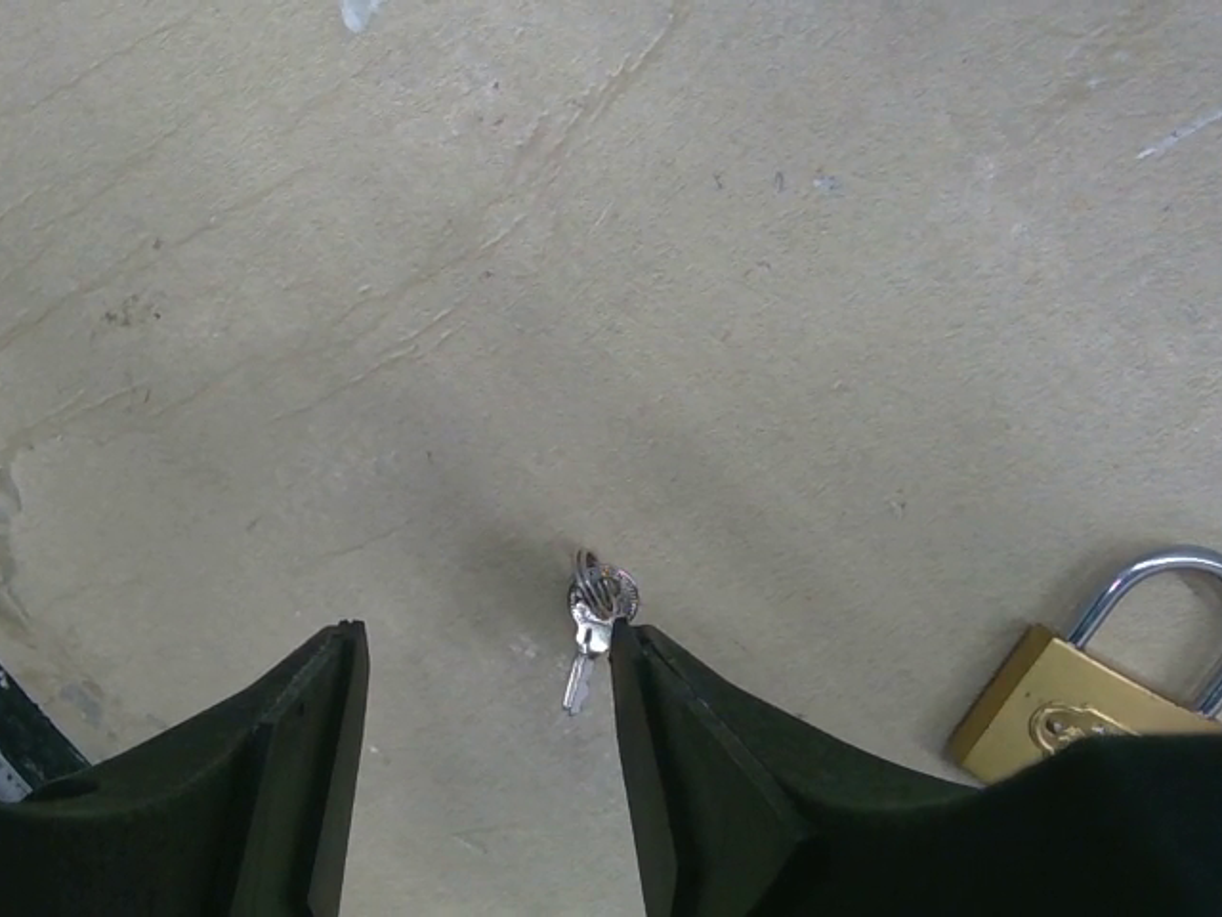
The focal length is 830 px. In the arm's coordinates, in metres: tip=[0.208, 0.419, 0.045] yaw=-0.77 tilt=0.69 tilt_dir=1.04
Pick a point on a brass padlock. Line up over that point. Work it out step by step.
Brass padlock: pixel (1081, 690)
Going straight down, the gripper lands at: (520, 570)
Error right in the image ≈ 0.108 m
Error up in the image ≈ -0.015 m
Image right, in the arm's axes = (cos(yaw), sin(yaw)) = (cos(-0.77), sin(-0.77)) = (0.718, -0.696)
Image up, in the arm's axes = (-sin(yaw), cos(yaw)) = (0.696, 0.718)
Move = error right · image right + error up · image up = 0.108 · (0.718, -0.696) + (-0.015) · (0.696, 0.718) = (0.067, -0.086) m
Target = tip + move = (0.208, 0.419) + (0.067, -0.086) = (0.275, 0.333) m
Distance to move = √(0.067² + (-0.086)²) = 0.109 m
Lined up before moving (within 0.02 m)? 0.109 ≥ 0.02, so no
